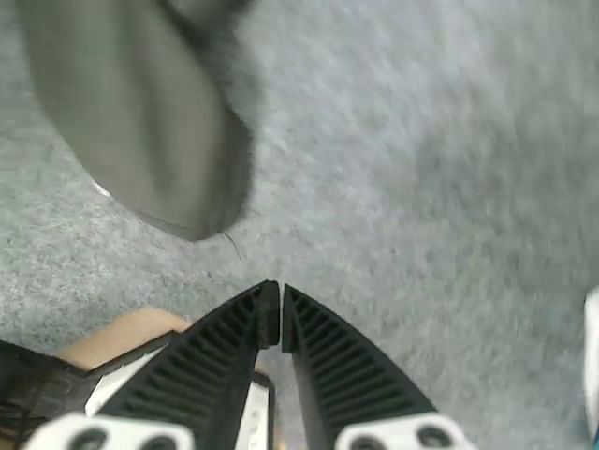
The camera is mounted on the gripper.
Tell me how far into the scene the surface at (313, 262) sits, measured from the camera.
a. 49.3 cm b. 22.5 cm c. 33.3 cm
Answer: b
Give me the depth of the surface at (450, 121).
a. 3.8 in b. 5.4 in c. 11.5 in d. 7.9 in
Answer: d
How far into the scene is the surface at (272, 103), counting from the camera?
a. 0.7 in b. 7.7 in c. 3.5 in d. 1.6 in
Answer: b
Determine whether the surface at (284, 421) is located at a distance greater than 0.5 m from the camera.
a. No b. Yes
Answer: a
